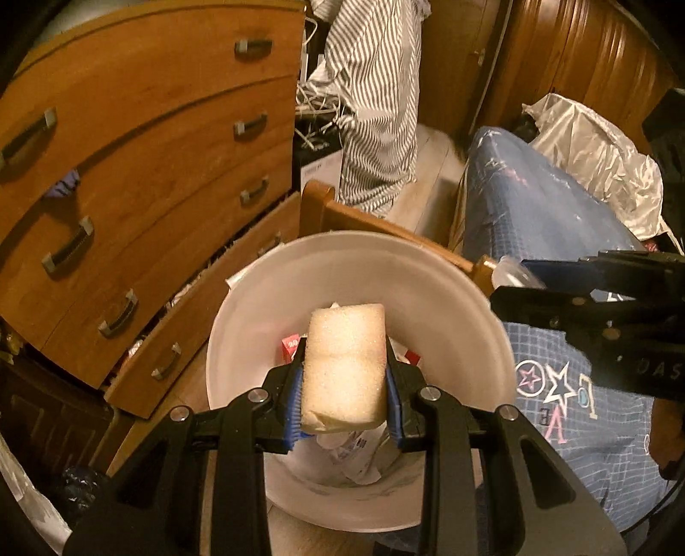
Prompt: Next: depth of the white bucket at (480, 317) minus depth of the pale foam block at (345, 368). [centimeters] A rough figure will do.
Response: ~12 centimetres.

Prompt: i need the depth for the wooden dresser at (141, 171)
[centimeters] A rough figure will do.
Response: ~30 centimetres.

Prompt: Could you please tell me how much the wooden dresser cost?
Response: I'm afraid I can't tell its price from a photo.

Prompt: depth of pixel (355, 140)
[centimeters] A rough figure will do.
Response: ~83 centimetres.

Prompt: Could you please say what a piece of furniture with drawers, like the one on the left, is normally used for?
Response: Storing clothes and other belongings

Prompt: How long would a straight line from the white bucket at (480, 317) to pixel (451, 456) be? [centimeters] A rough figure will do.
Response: ~19 centimetres.

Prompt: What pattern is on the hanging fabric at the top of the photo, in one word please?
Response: Stripes

